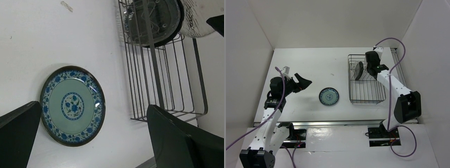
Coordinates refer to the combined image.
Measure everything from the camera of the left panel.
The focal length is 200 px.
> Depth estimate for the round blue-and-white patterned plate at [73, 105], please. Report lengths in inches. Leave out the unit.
14.9
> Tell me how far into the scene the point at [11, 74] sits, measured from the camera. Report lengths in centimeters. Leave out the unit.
30.5
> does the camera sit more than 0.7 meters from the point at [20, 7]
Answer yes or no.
No
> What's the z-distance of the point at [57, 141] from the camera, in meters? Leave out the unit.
0.330
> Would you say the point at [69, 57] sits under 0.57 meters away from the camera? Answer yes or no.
Yes
